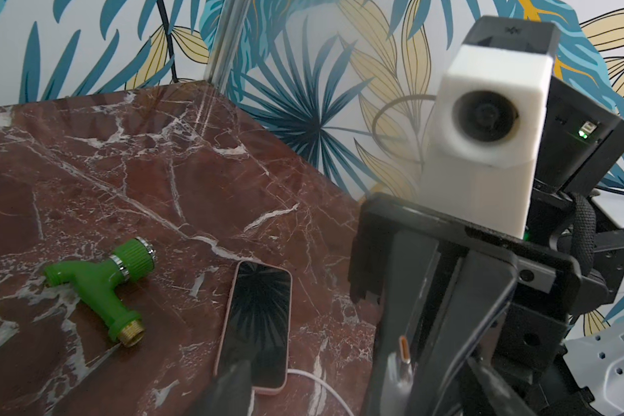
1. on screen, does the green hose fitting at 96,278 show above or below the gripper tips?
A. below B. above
B
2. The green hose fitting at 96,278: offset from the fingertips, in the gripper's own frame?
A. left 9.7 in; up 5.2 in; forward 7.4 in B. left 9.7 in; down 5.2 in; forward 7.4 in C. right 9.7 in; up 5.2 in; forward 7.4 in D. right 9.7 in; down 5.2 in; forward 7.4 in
B
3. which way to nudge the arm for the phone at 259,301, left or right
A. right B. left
B
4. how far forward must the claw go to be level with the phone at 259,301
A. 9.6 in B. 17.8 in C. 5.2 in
A
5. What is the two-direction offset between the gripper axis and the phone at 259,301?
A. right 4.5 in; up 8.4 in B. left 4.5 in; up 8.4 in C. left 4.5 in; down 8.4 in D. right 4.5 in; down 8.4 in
C
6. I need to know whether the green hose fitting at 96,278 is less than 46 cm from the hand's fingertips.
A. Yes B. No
A
